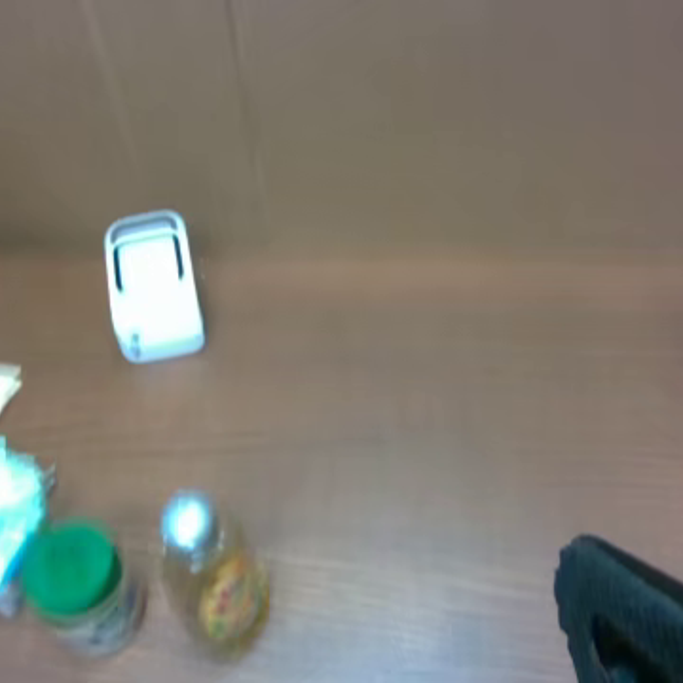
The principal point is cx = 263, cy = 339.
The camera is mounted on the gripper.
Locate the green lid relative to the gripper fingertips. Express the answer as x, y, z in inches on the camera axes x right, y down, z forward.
-5.2, 4.8, 12.9
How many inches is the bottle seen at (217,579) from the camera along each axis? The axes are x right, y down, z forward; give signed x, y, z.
-1.1, 5.8, 14.7
